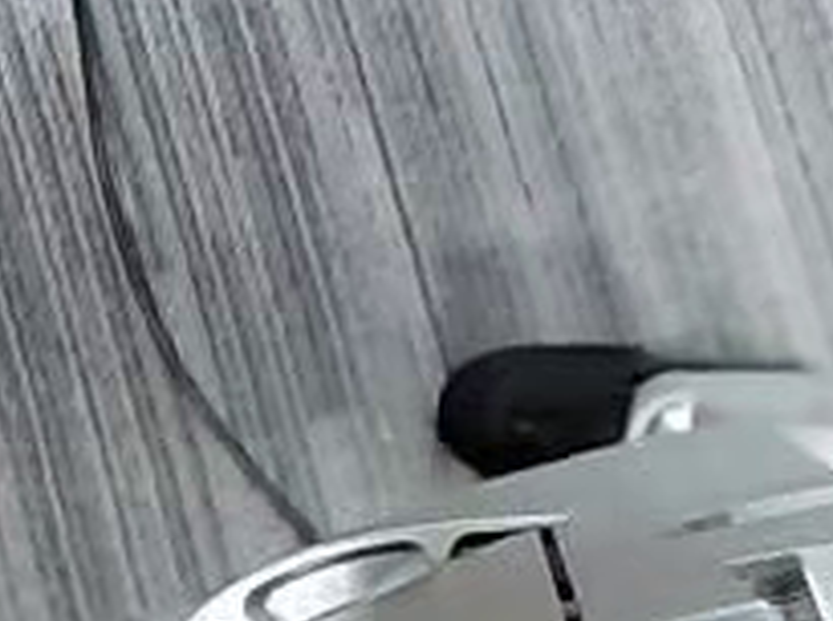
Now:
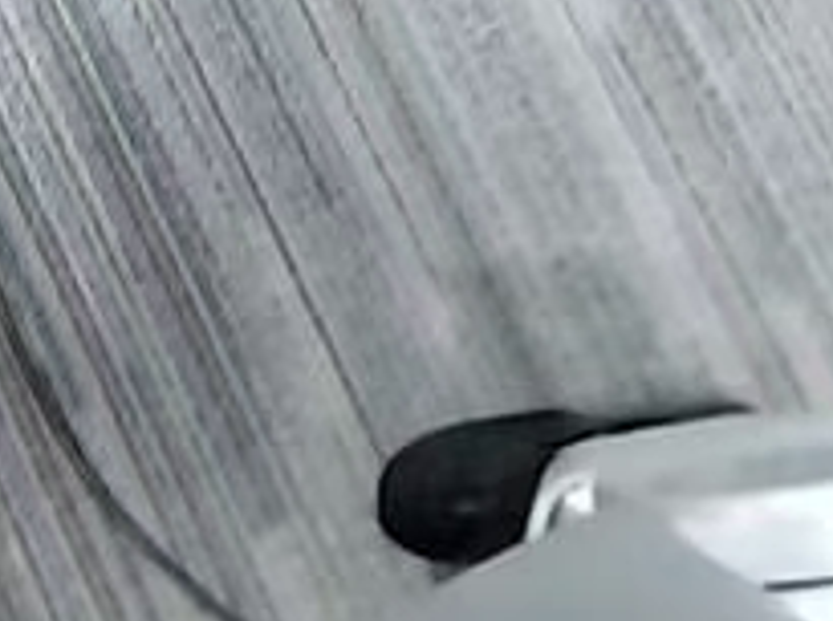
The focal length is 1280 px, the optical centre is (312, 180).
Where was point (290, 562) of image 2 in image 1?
[343, 451]
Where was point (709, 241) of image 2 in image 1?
[808, 205]
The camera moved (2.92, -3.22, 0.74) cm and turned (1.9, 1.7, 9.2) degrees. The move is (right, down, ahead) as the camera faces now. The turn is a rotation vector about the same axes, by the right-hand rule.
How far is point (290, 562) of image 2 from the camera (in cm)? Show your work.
Match in image 1: (343, 451)
Lens distortion: small
With the camera's turn undone = (343, 451) rotated by (-1.9, -1.7, -9.2) degrees = (352, 490)
Parallax in y = 490 - 562 = -72 px
Pixels from centre = 490 - 180 = 310 px
Depth = (focal length * move down - pixels from centre * move ahead) / parallax = (1280 * (-3.22) - 310 * 0.74) / (-72) = (-4121.6 - 229.4) / (-72) = -4351 / (-72) = 60.4 cm
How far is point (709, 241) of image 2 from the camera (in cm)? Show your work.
Match in image 1: (808, 205)
Lens distortion: small
With the camera's turn undone = (808, 205) rotated by (-1.9, -1.7, -9.2) degrees = (766, 171)
Parallax in y = 171 - 241 = -70 px
Pixels from centre = 171 - 180 = -9 px
Depth = (focal length * move down - pixels from centre * move ahead) / parallax = (1280 * (-3.22) - (-9) * 0.74) / (-70) = (-4121.6 - (-6.66)) / (-70) = -4114.94 / (-70) = 58.8 cm
